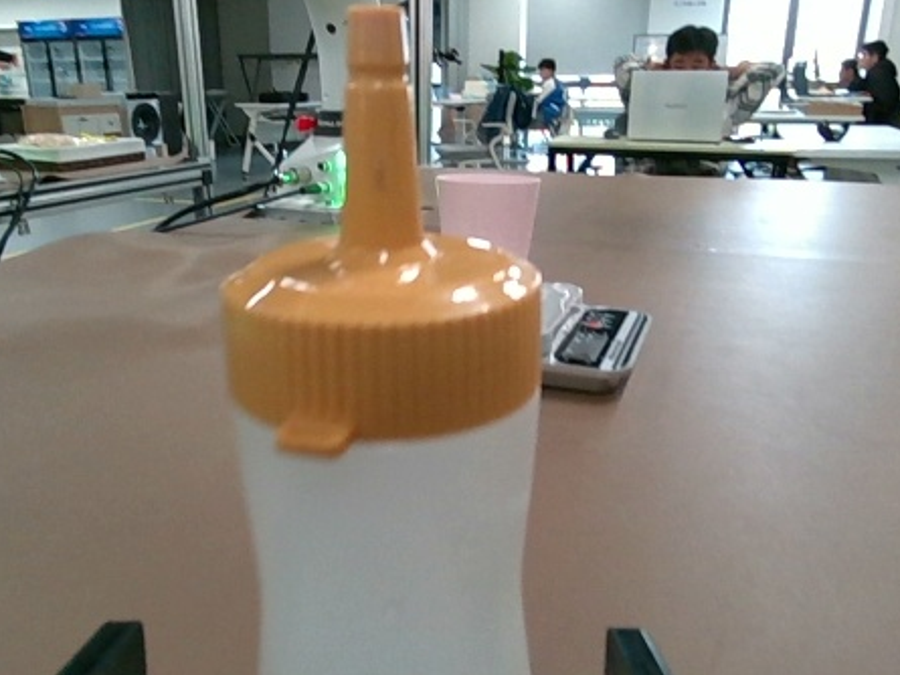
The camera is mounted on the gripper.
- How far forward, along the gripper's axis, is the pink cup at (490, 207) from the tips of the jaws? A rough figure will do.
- approx. 39 cm
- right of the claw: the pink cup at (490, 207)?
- yes
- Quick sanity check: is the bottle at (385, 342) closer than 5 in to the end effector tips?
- yes
